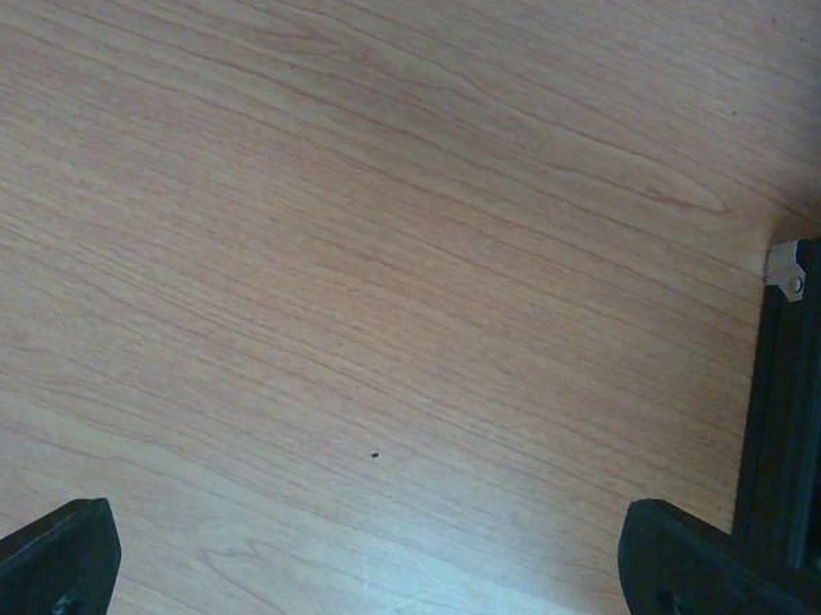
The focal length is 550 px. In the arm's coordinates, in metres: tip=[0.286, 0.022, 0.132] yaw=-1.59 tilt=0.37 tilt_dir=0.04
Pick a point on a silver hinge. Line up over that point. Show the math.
Silver hinge: pixel (785, 271)
Where the gripper would land: (375, 404)
Error right in the picture ≈ 0.146 m
Error up in the picture ≈ 0.051 m
Picture right, in the arm's axes = (cos(yaw), sin(yaw)) = (cos(-1.59), sin(-1.59)) = (-0.019, -1.000)
Picture up, in the arm's axes = (-sin(yaw), cos(yaw)) = (1.000, -0.019)
Move = error right × picture right + error up × picture up = 0.146 × (-0.019, -1.000) + 0.051 × (1.000, -0.019) = (0.048, -0.147) m
New position = tip + move = (0.286, 0.022) + (0.048, -0.147) = (0.334, -0.125) m
Distance to move = √(0.048² + (-0.147)²) = 0.155 m
Already lined up (within 0.02 m)? 0.155 ≥ 0.02, so no
